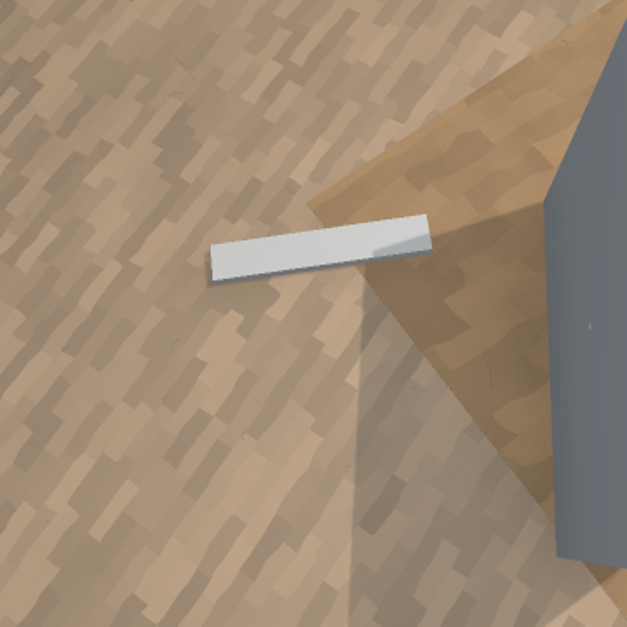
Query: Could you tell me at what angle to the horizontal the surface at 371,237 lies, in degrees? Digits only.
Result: 0
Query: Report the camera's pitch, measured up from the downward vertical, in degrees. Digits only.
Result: 19
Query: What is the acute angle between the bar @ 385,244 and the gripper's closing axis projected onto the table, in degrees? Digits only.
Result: 10
